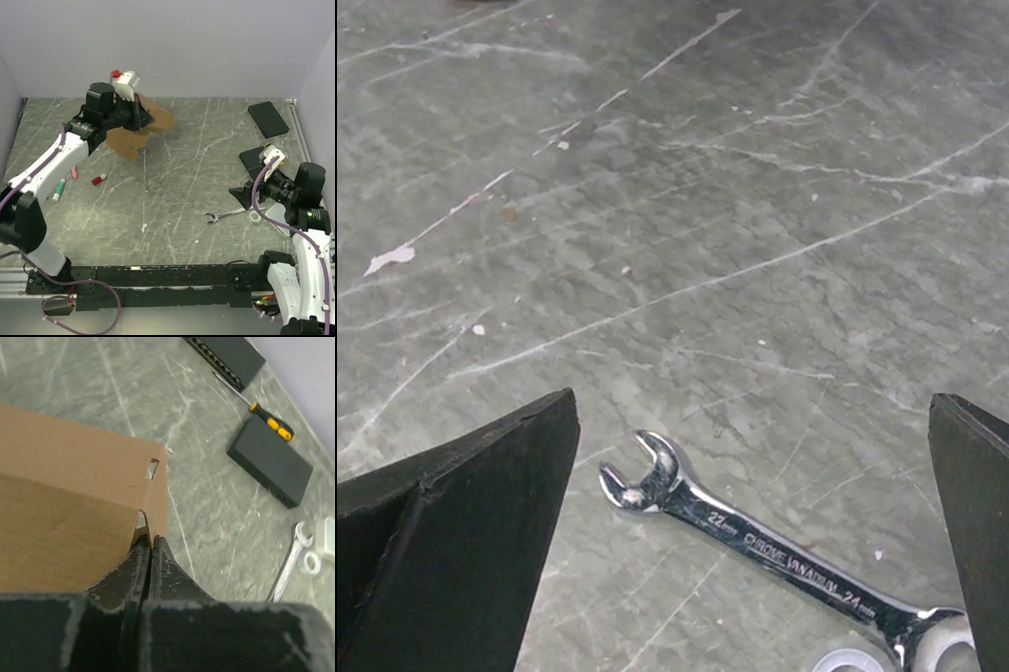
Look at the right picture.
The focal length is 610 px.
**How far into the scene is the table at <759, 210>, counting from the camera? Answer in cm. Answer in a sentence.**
In this image, the depth of the table at <759, 210> is roughly 39.4 cm.

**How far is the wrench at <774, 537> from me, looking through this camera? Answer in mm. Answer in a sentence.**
The wrench at <774, 537> lies at roughly 312 mm from the camera.

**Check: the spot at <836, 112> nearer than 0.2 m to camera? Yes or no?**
No

